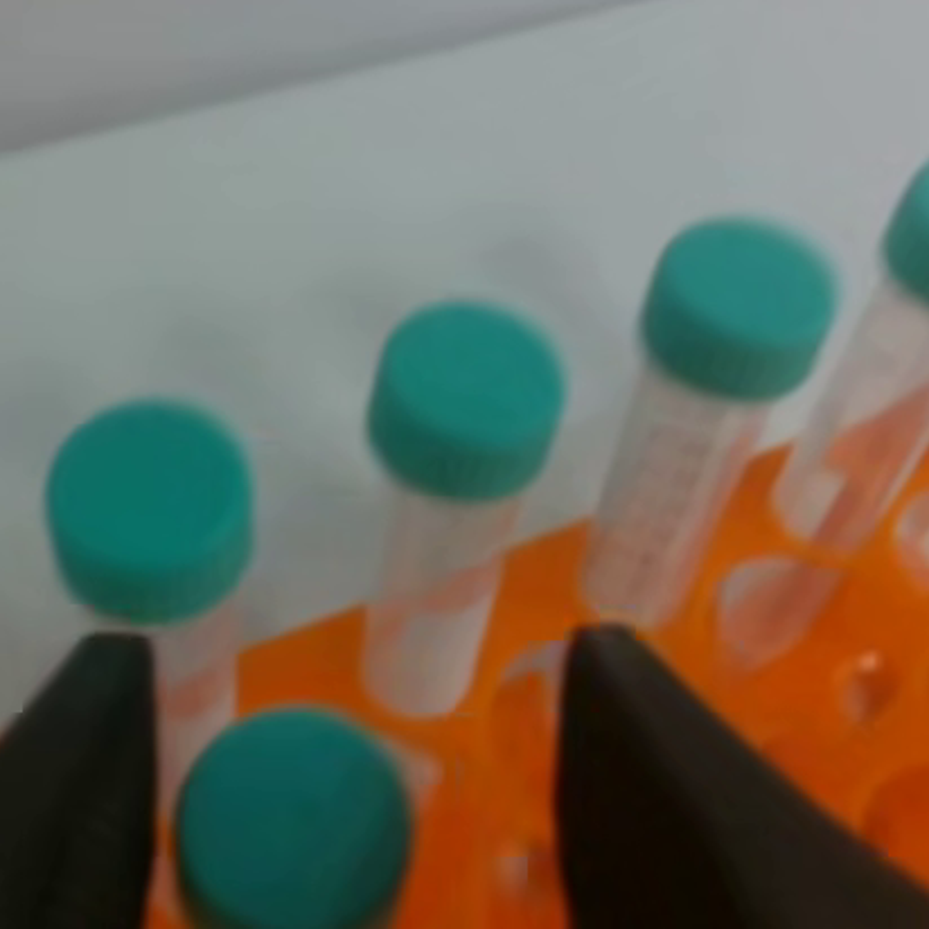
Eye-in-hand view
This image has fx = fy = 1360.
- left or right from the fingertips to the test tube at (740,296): Right.
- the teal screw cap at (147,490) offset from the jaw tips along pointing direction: 2 in.
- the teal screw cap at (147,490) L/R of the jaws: Left.
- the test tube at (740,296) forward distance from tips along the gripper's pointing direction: 3 in.
